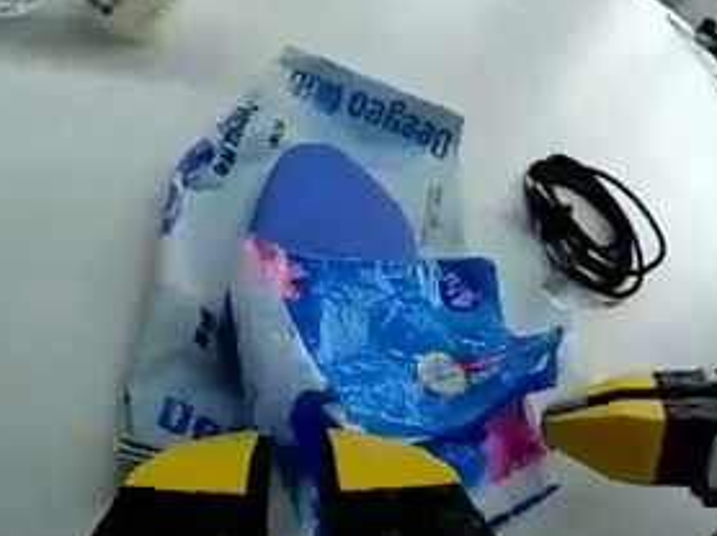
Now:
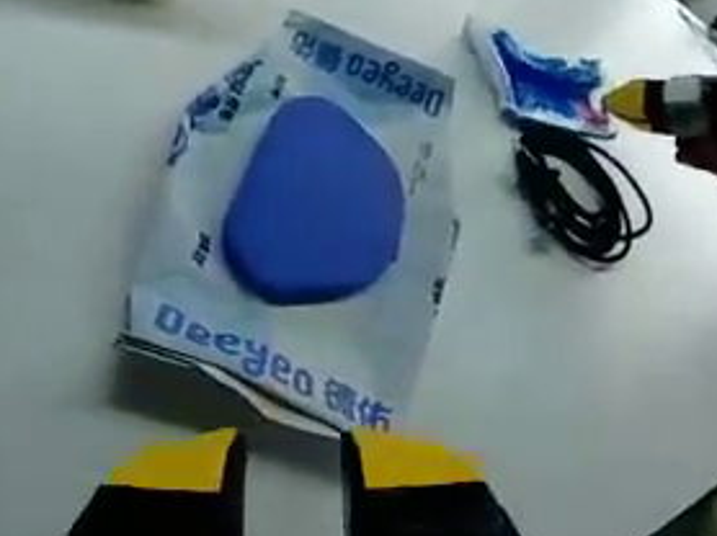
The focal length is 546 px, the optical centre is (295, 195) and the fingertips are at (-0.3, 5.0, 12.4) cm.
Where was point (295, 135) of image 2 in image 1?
[298, 187]
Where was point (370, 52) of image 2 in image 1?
[373, 91]
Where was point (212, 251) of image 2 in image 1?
[215, 329]
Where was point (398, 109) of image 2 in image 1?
[404, 151]
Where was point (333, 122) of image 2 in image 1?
[338, 170]
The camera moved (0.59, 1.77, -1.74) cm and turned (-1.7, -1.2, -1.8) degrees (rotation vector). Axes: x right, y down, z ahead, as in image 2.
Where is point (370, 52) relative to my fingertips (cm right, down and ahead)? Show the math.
Match in image 1: (373, 91)
Lens distortion: too large to triangulate
Depth by eye ≈ 28.4 cm
Right of the camera ≈ 4.0 cm
Down from the camera ≈ -7.7 cm
Offset = (right, down, depth) - fingertips = (4.0, -7.7, 28.4) - (-0.3, 5.0, 12.4) = (4.3, -12.7, 16.0) cm
Would closing now pinch that exact spot? no
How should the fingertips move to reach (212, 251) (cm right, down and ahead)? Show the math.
Match in image 1: (215, 329)
Lens distortion: small
With the camera's turn undone = (215, 329) rotated by (1.7, 1.2, 1.8) degrees = (223, 309)
Disparity in y = 309 - 251 = 58 px
Pixels from centre = 309 - 195 = 114 px
Depth = (focal length · move down - pixels from centre · move ahead) / disparity = (546 · 1.77 - 114 · (-1.74)) / 58 = (966.42 - (-198.36)) / 58 = 1164.78 / 58 = 20.1 cm
Right of the camera = (x - centre x) · depth / focal length = (212 - 295) · 20.1 / 546 = -3.1 cm
Down from the camera = (y - centre y) · depth / focal length = (251 - 195) · 20.1 / 546 = 2.1 cm
Offset = (right, down, depth) - fingertips = (-3.1, 2.1, 20.1) - (-0.3, 5.0, 12.4) = (-2.8, -2.9, 7.7) cm
Would closing now pinch that exact spot? no
